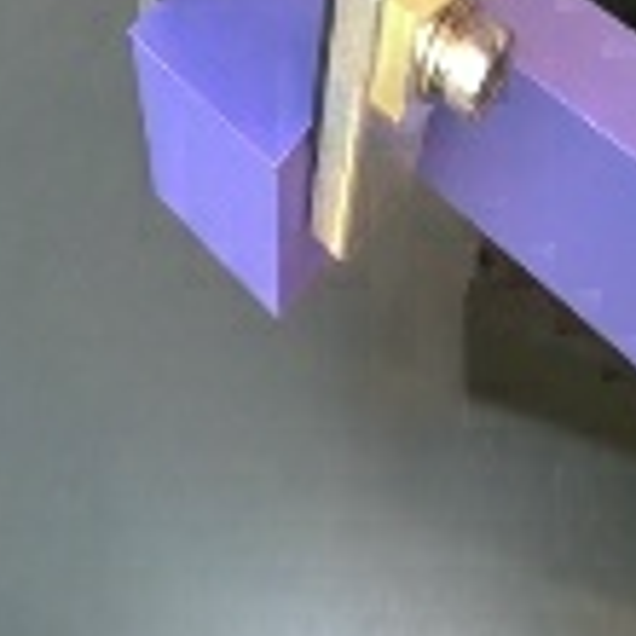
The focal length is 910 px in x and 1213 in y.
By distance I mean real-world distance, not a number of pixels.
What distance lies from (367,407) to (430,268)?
0.036 meters

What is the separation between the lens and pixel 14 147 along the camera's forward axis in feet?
1.003

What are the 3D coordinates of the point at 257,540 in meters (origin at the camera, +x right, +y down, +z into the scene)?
(-0.017, 0.047, 0.254)

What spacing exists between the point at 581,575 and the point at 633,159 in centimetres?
12.0

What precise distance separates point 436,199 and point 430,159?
10.5 cm

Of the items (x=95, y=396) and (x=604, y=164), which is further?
(x=95, y=396)

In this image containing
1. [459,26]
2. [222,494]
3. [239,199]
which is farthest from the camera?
[222,494]

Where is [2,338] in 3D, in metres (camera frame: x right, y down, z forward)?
(-0.102, 0.005, 0.285)

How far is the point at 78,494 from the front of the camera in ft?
0.873

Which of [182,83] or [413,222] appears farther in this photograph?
[413,222]

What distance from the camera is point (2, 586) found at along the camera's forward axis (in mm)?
261

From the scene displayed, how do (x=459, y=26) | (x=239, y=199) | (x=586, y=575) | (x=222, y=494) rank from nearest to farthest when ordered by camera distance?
(x=459, y=26), (x=239, y=199), (x=586, y=575), (x=222, y=494)

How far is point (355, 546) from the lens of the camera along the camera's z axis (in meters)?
0.249

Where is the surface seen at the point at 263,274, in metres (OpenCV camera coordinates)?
(-0.010, -0.006, 0.156)

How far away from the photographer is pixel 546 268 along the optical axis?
0.163m

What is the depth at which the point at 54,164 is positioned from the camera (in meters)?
0.301

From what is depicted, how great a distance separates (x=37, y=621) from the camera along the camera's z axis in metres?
0.257

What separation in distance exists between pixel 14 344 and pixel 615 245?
0.198 metres

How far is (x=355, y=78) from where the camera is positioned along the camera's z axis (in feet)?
0.419

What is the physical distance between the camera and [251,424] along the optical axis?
0.865ft

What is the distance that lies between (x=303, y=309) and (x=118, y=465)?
0.065 metres

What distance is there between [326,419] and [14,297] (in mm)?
109
